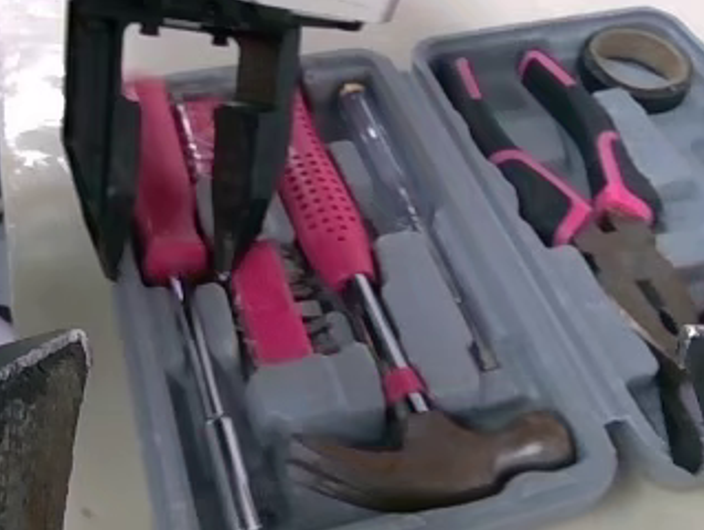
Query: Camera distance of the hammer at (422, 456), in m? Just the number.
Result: 0.225
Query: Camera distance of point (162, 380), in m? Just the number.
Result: 0.243
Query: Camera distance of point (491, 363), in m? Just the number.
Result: 0.256
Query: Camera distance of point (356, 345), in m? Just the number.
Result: 0.253
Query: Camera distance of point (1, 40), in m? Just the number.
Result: 0.381
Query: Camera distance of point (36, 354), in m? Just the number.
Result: 0.086
